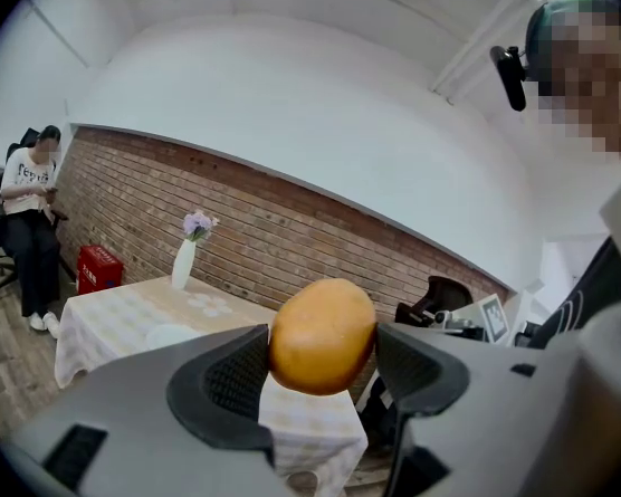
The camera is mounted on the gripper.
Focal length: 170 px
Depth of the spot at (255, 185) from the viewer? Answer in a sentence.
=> In camera coordinates, the spot at (255, 185) has a depth of 953 mm.
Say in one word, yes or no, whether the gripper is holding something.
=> Yes
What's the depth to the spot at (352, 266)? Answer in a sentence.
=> The scene depth at the spot at (352, 266) is 1006 mm.
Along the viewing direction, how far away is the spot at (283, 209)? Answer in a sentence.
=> In this image, the depth of the spot at (283, 209) is roughly 968 mm.
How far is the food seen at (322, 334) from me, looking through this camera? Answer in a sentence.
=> From the viewpoint of this photo, the food seen at (322, 334) is 101 mm away.
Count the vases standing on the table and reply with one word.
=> One
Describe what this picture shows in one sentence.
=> A gripper holds a round orange object in front of a table with a checked cloth and a vase of flowers, with a brick wall behind and a person sitting at the left.
